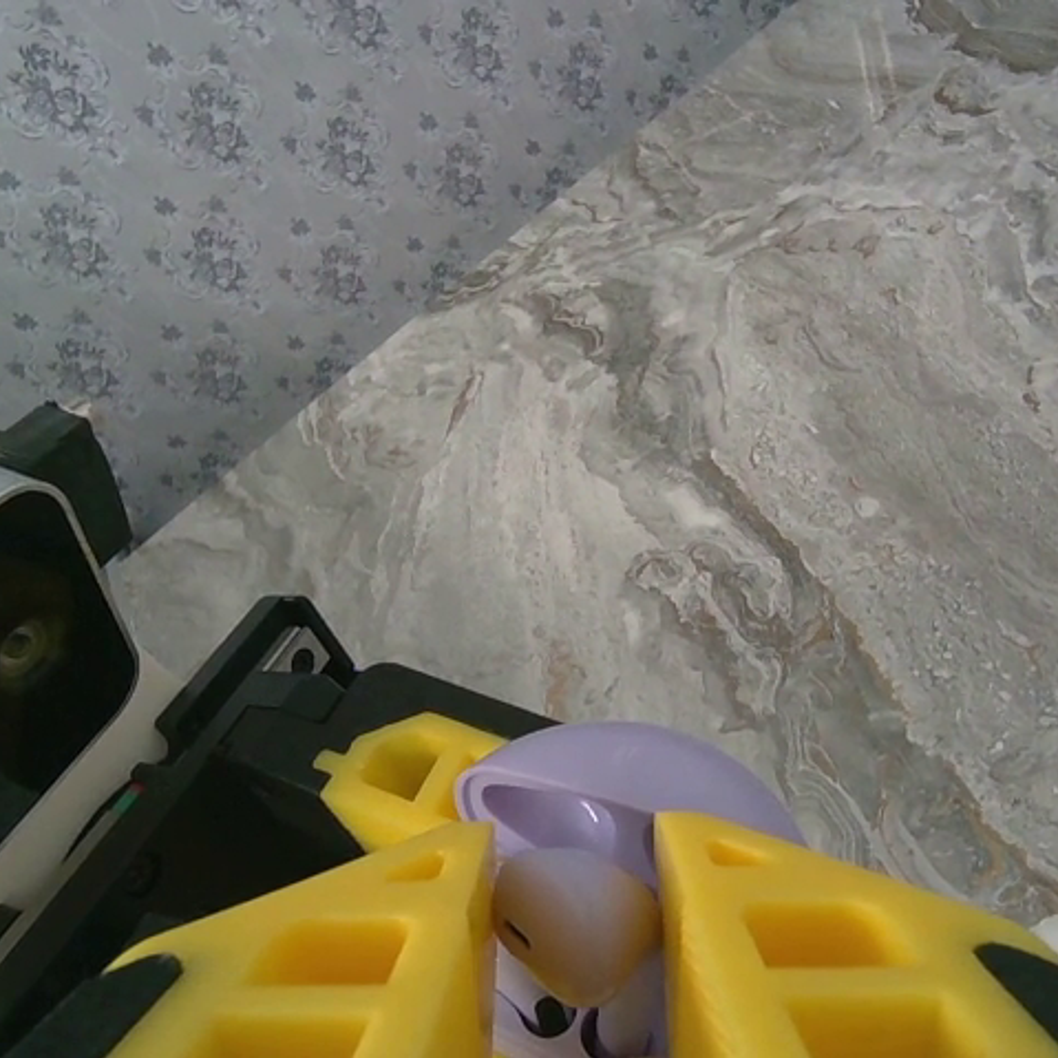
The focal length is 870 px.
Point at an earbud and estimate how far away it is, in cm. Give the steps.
Location: (568, 922)
Edges: (516, 858), (631, 973)
Size in the image = sqrt((631 - 516)^2 + (973 - 858)^2) = 163 px
Real size: about 1.7 cm
Distance = focal length * real size / size in the image = 870 * 1.7 / 163 = 9.1 cm
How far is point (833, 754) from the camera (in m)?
0.324
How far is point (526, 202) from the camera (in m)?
0.667
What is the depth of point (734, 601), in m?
0.378
